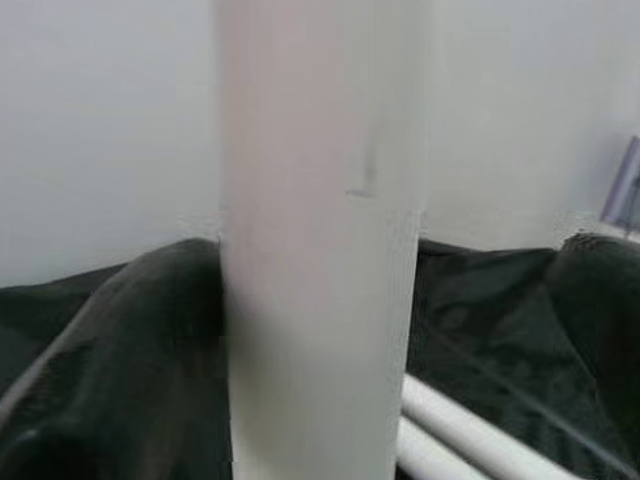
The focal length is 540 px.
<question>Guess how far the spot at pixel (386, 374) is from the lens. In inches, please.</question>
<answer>3.4 inches.</answer>
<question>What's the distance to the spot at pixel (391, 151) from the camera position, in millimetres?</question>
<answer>73 millimetres.</answer>
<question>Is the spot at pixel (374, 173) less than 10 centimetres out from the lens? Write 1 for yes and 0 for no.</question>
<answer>1</answer>
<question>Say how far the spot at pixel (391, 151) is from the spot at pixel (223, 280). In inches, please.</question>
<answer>1.3 inches.</answer>
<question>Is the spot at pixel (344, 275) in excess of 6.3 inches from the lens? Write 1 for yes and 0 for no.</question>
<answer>0</answer>
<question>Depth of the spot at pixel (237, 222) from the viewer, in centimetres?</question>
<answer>7.9 centimetres.</answer>
